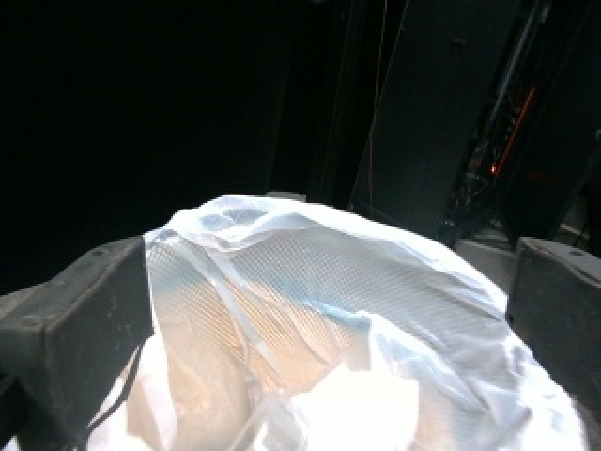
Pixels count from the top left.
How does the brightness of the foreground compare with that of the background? The foreground is brightly lit, with some parts washed out to white, while the background is very dark.
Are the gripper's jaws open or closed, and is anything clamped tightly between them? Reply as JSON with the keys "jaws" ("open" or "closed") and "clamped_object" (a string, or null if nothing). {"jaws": "open", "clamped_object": null}
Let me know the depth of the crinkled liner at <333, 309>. approximately 1.0 feet
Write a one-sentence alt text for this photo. A mesh bin lined with a crinkled white plastic bag sits between two dark gripper fingers in front of a dark background.
